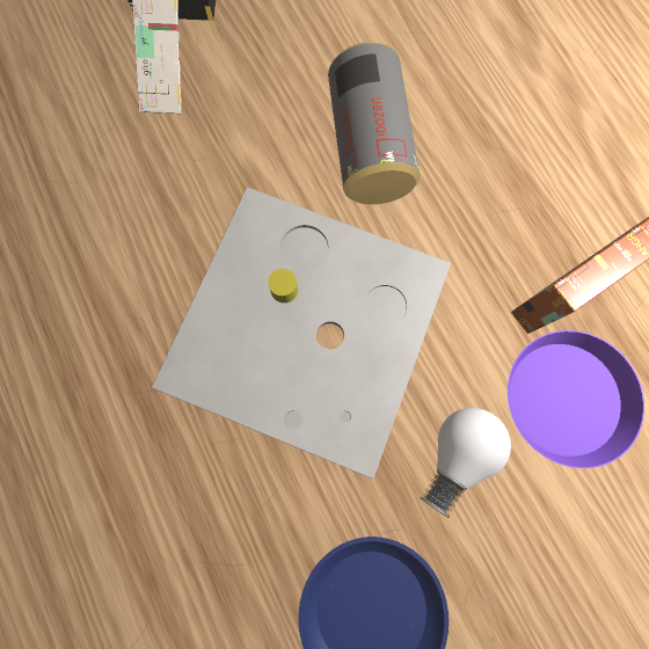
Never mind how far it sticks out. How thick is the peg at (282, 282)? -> Approx. 24 mm.
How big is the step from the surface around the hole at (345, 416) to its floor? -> Approx. 8 mm.
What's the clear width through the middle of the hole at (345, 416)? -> Approx. 9 mm.
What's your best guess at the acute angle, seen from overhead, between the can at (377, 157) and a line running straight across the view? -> Approx. 83 degrees.
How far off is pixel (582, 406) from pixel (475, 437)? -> Approx. 118 mm.
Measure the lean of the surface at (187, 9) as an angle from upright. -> Approx. 0 degrees.
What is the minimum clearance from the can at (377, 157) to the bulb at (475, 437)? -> Approx. 192 mm.
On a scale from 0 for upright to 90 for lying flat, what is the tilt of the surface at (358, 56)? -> Approx. 74 degrees.
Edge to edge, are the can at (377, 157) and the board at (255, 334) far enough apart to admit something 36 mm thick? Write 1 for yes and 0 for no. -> 0
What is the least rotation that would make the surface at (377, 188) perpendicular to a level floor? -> Approx. 0 degrees.
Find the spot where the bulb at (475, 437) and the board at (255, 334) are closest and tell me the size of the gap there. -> Approx. 36 mm.
